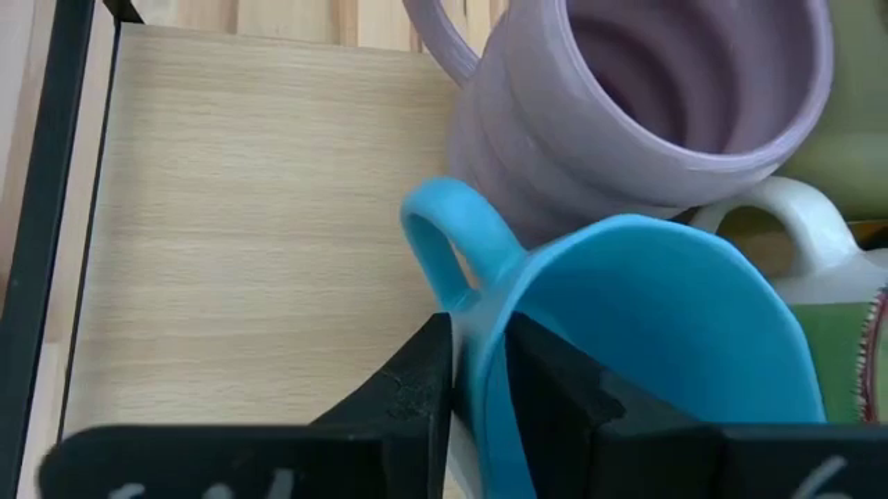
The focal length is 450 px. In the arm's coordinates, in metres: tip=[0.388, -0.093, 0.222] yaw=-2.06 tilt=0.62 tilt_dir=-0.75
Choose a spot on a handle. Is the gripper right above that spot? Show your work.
Handle: at (448, 215)
Where the gripper would land: (483, 328)
Error right in the picture ~ -0.009 m
Error up in the picture ~ 0.027 m
Picture right, in the arm's axes = (cos(yaw), sin(yaw)) = (cos(-2.06), sin(-2.06)) = (-0.470, -0.883)
Picture up, in the arm's axes = (-sin(yaw), cos(yaw)) = (0.883, -0.470)
Move = error right * picture right + error up * picture up = -0.009 * (-0.470, -0.883) + 0.027 * (0.883, -0.470) = (0.028, -0.005) m
New position = tip + move = (0.388, -0.093) + (0.028, -0.005) = (0.416, -0.098) m
Distance to move = sqrt(0.028**2 + (-0.005)**2) = 0.028 m
Lined up (within 0.02 m)? 0.028 >= 0.02, so no
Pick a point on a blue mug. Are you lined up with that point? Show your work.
Blue mug: at (640, 286)
Where the gripper would land: (483, 328)
Error right in the picture ~ 0.048 m
Error up in the picture ~ 0.013 m
Picture right, in the arm's axes = (cos(yaw), sin(yaw)) = (cos(-2.06), sin(-2.06)) = (-0.470, -0.883)
Picture up, in the arm's axes = (-sin(yaw), cos(yaw)) = (0.883, -0.470)
Move = error right * picture right + error up * picture up = 0.048 * (-0.470, -0.883) + 0.013 * (0.883, -0.470) = (-0.011, -0.048) m
New position = tip + move = (0.388, -0.093) + (-0.011, -0.048) = (0.377, -0.141) m
Distance to move = sqrt((-0.011)**2 + (-0.048)**2) = 0.049 m
Lined up (within 0.02 m)? 0.049 >= 0.02, so no
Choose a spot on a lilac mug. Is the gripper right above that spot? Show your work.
Lilac mug: at (562, 140)
Where the gripper would land: (483, 328)
Error right in the picture ~ 0.018 m
Error up in the picture ~ 0.046 m
Picture right, in the arm's axes = (cos(yaw), sin(yaw)) = (cos(-2.06), sin(-2.06)) = (-0.470, -0.883)
Picture up, in the arm's axes = (-sin(yaw), cos(yaw)) = (0.883, -0.470)
Move = error right * picture right + error up * picture up = 0.018 * (-0.470, -0.883) + 0.046 * (0.883, -0.470) = (0.032, -0.038) m
New position = tip + move = (0.388, -0.093) + (0.032, -0.038) = (0.420, -0.131) m
Distance to move = sqrt(0.032**2 + (-0.038)**2) = 0.050 m
Lined up (within 0.02 m)? 0.050 >= 0.02, so no
